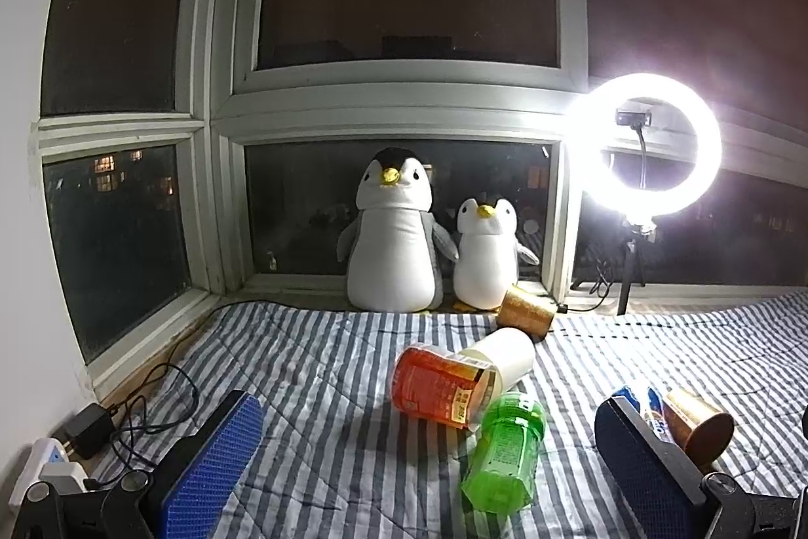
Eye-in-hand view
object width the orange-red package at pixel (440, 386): 10 centimetres
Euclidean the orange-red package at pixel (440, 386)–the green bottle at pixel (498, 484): 13 centimetres
